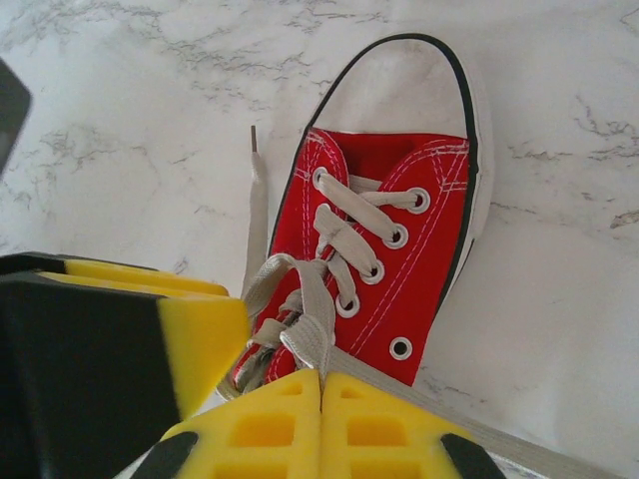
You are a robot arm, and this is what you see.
Operator: i need the depth for the point at (72, 116)
a) 8.5 centimetres
b) 31.8 centimetres
c) 16.4 centimetres
d) 4.4 centimetres
Robot: b
Operator: which of the point at (72, 282) and the point at (82, 31) does the camera see from farther away
a) the point at (82, 31)
b) the point at (72, 282)
Robot: a
Operator: Estimate how far the point at (632, 114) lies from the point at (82, 31) in the physical scene.
a) 19.6 centimetres
b) 39.8 centimetres
c) 80.7 centimetres
d) 163.7 centimetres
Robot: b
Operator: What's the distance to the point at (305, 318) from the camera position?
a) 24.3 centimetres
b) 12.2 centimetres
Robot: b
Operator: Along the viewing direction, how far away is the point at (576, 98)?
a) 34.8 centimetres
b) 16.7 centimetres
c) 8.0 centimetres
d) 72.6 centimetres
Robot: b
Operator: What's the depth to the point at (632, 114)?
a) 7.8 centimetres
b) 3.8 centimetres
c) 15.7 centimetres
d) 31.8 centimetres
Robot: c
Operator: From where this photo was taken, how far away is the point at (593, 258)?
a) 27.1 centimetres
b) 47.9 centimetres
c) 15.3 centimetres
d) 8.7 centimetres
Robot: c
